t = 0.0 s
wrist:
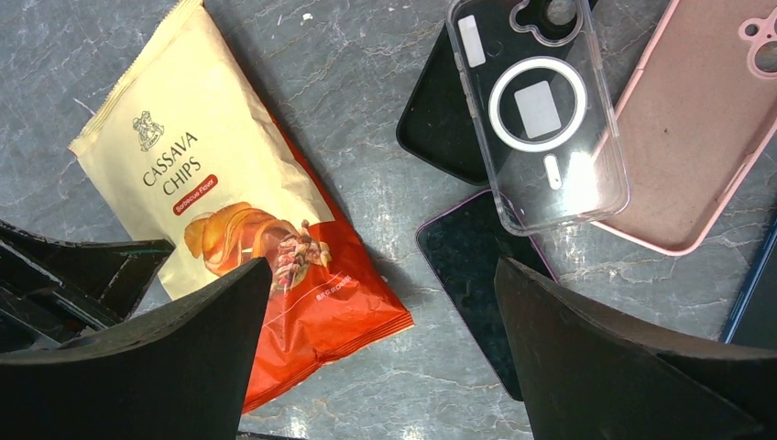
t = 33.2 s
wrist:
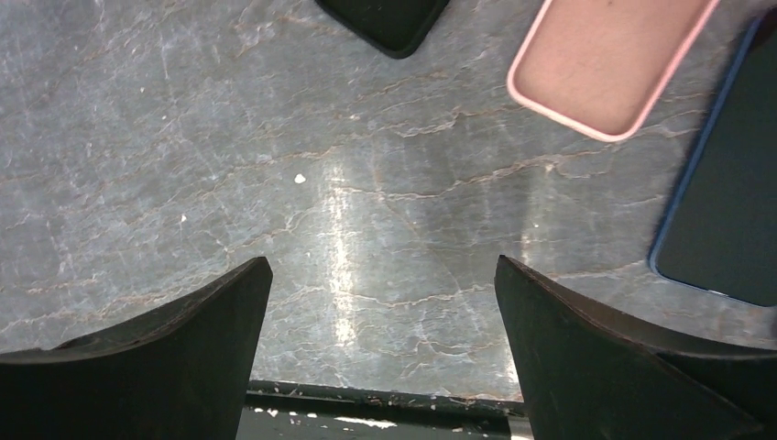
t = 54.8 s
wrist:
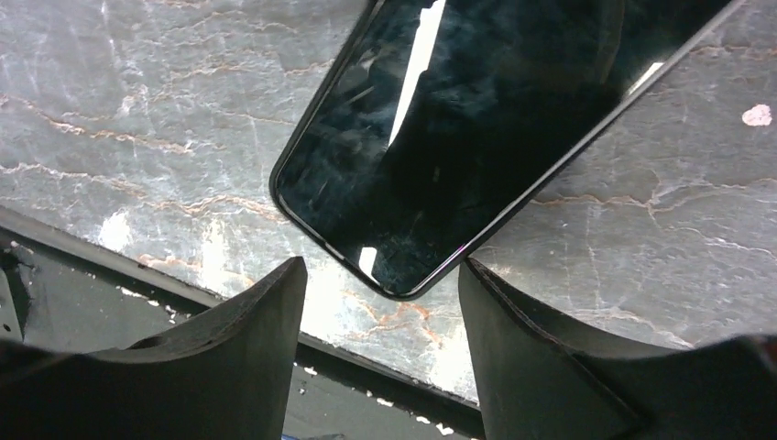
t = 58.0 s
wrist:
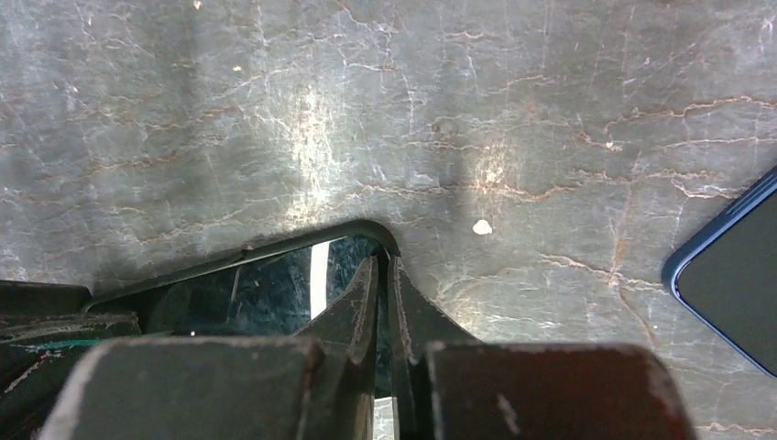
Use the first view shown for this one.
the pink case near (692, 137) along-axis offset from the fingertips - 98 mm
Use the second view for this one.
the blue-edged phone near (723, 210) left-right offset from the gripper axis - 185 mm to the right
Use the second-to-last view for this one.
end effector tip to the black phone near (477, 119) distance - 63 mm
